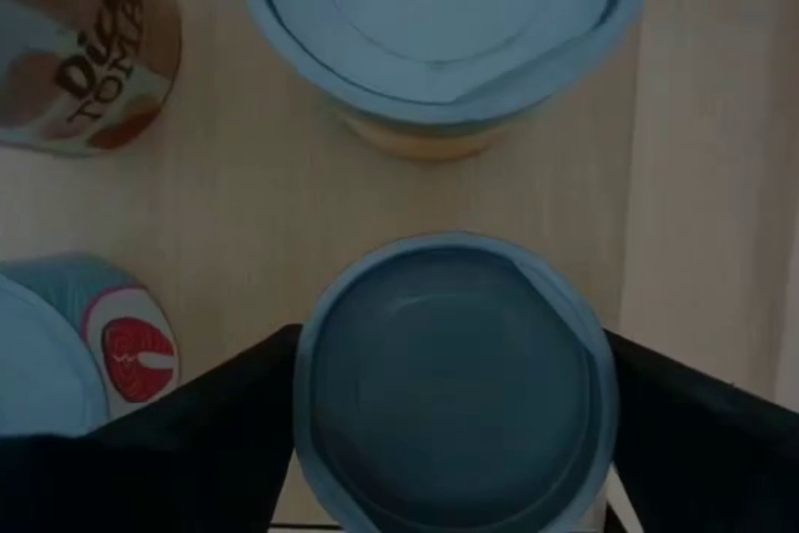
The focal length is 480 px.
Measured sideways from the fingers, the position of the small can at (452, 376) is 2 mm to the left.
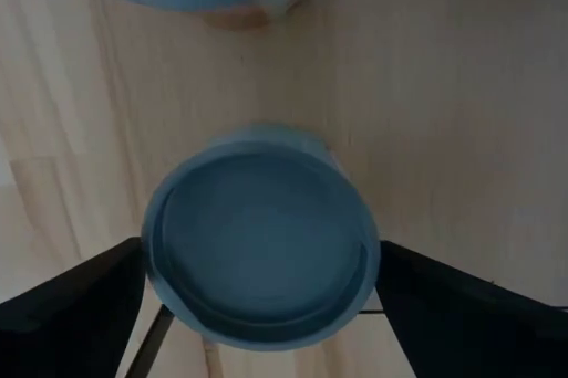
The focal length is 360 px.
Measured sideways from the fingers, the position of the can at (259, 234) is 3 mm to the left.
